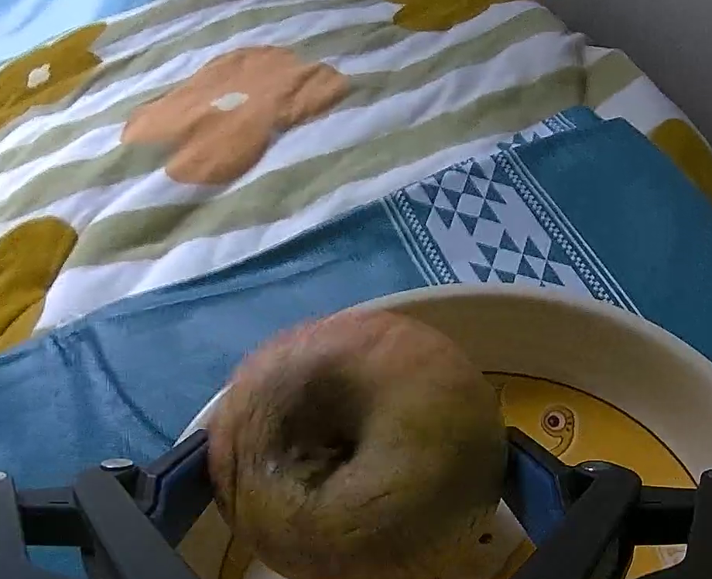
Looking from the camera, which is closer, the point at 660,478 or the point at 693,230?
the point at 660,478

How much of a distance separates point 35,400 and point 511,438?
0.208 metres

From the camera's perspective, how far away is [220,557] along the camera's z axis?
0.166 m

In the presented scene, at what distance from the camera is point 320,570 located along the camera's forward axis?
0.371 feet

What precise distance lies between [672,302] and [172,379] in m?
0.208

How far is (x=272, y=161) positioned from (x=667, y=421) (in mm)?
542

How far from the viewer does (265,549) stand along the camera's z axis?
0.117 metres

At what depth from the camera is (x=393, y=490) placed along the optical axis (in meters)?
0.111

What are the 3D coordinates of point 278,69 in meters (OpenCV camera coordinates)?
(-0.105, -0.301, 0.745)

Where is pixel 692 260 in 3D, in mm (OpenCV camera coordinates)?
(145, -14, 219)

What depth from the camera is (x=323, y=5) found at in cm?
85.9

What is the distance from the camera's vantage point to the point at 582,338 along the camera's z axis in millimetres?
183

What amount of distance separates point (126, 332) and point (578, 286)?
0.198m

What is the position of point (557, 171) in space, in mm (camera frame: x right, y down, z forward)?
(98, -58, 265)

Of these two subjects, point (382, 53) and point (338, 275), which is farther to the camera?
point (382, 53)

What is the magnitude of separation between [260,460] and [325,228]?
0.541 feet

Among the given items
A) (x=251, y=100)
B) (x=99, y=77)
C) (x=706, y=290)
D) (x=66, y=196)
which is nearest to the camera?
(x=706, y=290)

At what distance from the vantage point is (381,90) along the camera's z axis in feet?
2.241

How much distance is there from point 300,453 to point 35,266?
577 mm

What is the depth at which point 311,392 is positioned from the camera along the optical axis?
122 millimetres

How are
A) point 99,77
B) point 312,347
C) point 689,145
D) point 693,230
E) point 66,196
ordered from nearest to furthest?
point 312,347
point 693,230
point 689,145
point 66,196
point 99,77

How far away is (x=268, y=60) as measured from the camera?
76.3cm
